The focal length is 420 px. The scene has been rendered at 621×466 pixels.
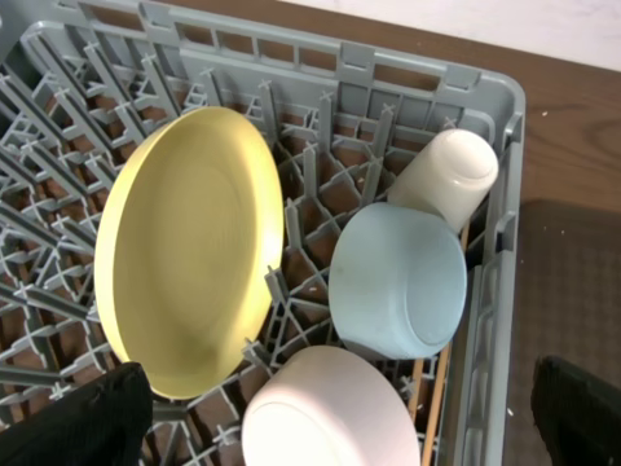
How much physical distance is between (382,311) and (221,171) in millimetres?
150

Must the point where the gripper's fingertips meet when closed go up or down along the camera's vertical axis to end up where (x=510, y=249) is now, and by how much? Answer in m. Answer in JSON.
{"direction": "up", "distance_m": 0.022}

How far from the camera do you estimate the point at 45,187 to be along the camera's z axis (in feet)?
1.398

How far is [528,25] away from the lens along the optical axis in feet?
1.531

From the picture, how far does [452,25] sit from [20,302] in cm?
53.3

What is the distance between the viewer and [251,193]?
1.126 ft

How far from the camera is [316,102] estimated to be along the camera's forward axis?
1.423 feet

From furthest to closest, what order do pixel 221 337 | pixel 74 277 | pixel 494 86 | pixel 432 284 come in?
pixel 74 277 → pixel 494 86 → pixel 221 337 → pixel 432 284

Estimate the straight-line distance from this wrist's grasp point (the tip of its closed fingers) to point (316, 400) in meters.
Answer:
0.156

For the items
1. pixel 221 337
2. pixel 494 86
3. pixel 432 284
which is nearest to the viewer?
pixel 432 284

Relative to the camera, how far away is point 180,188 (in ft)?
0.878

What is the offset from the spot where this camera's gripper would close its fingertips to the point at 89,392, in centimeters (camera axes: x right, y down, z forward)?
(-4.5, -0.5, -1.7)

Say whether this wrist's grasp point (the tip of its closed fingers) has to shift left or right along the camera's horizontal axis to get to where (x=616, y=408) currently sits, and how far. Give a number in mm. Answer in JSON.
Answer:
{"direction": "right", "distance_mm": 45}

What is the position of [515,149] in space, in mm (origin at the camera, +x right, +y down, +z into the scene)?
(164, -67, 324)

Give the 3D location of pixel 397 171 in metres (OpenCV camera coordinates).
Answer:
(0.089, -0.062, 0.421)

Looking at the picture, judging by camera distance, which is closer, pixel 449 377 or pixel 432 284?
pixel 432 284

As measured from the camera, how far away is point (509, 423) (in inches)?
13.06

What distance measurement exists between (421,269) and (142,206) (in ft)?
0.552

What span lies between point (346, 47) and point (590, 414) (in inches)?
14.24

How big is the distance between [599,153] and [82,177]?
0.539 meters

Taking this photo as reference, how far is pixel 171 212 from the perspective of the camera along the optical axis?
0.865 ft

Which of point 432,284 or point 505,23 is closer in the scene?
point 432,284

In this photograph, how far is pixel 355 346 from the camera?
284 mm

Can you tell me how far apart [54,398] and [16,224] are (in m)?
0.142

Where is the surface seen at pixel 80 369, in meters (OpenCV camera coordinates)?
(-0.188, 0.112, 0.355)

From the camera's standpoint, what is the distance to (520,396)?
1.114 ft
